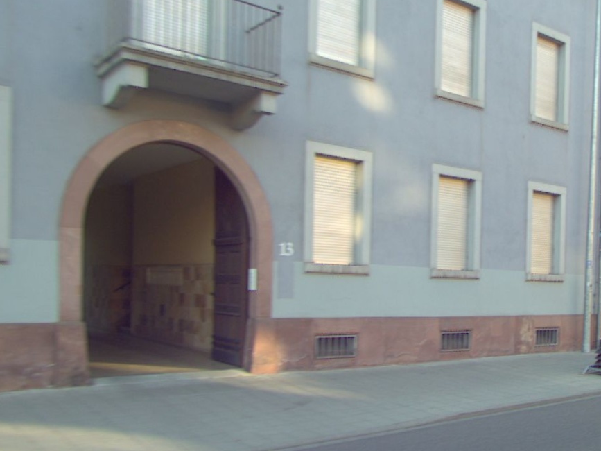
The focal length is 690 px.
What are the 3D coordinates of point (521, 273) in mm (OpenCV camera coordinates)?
(4849, 984, 14623)

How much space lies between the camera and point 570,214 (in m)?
15.6

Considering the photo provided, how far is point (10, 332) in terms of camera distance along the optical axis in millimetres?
9195

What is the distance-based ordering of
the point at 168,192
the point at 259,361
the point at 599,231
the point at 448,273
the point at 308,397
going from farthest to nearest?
1. the point at 599,231
2. the point at 168,192
3. the point at 448,273
4. the point at 259,361
5. the point at 308,397

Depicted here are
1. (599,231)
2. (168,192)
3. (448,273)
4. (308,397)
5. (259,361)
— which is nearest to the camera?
(308,397)

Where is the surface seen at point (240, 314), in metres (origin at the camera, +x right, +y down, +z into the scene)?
(-0.96, 1.41, 11.40)

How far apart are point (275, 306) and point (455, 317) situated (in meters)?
4.13

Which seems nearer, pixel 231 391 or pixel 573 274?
pixel 231 391

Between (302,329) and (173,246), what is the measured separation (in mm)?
4255

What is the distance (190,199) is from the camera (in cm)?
1401

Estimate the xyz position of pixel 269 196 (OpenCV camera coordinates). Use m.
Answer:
(-0.48, -0.44, 11.32)

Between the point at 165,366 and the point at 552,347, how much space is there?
880 centimetres

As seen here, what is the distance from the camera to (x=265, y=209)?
11254mm

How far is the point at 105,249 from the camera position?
60.1 ft

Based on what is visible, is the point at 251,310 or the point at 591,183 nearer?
the point at 251,310

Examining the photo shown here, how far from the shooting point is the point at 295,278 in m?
11.5

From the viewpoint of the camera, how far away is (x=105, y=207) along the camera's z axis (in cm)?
1842

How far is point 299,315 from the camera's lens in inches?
453

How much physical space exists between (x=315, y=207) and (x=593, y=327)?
27.3 ft

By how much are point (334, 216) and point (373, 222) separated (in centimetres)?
76

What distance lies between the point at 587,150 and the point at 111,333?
40.0ft

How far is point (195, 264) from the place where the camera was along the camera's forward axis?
1369 centimetres

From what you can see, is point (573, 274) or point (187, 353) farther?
point (573, 274)
